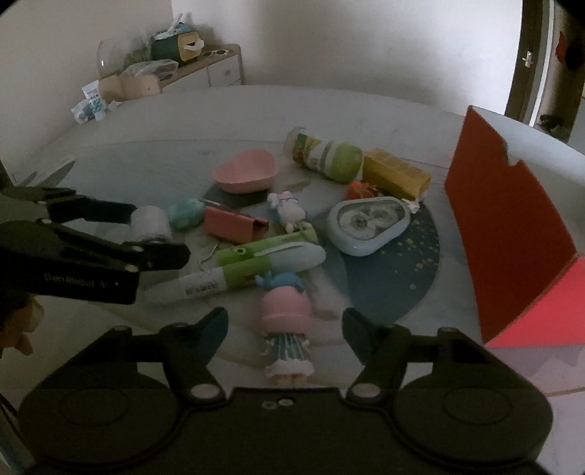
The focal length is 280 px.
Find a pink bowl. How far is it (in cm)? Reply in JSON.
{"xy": [251, 172], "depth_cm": 25.7}
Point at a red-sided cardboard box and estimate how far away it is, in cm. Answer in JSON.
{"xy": [514, 185], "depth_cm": 12.4}
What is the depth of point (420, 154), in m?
0.308
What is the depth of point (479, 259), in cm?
16.7
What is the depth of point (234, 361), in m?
0.150
